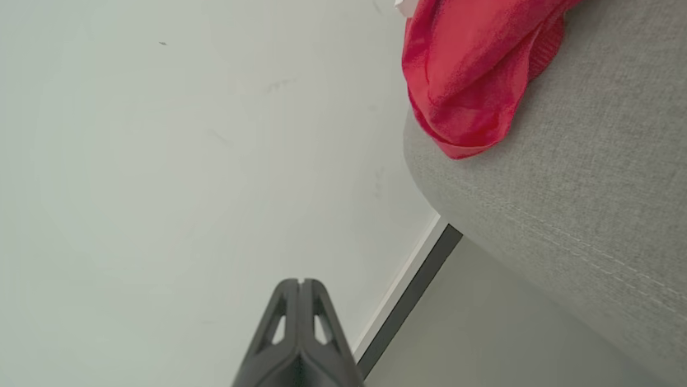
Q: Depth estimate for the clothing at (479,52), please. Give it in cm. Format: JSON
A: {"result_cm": 24.2}
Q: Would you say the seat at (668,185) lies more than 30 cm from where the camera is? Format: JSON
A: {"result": false}
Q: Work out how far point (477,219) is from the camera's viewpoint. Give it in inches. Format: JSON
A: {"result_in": 12.5}
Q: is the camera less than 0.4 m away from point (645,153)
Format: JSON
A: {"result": true}
